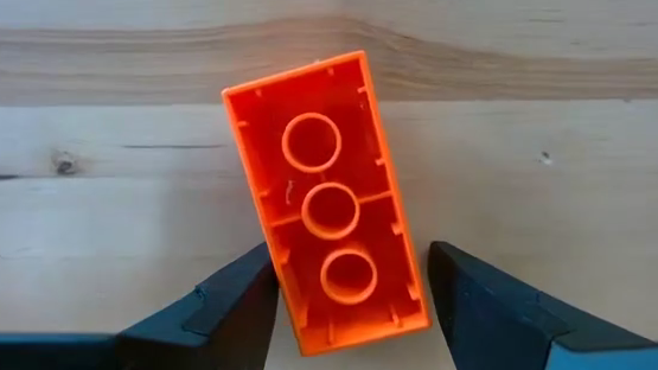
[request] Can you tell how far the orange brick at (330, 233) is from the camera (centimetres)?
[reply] 8.7 centimetres.
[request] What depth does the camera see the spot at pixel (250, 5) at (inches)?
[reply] 3.9 inches.
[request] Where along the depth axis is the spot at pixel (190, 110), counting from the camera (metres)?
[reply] 0.102 metres.
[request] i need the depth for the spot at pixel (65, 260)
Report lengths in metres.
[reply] 0.108 metres.
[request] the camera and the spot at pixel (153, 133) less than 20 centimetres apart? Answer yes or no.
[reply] Yes.
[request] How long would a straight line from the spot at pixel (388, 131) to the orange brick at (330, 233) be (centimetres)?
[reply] 3.2 centimetres.
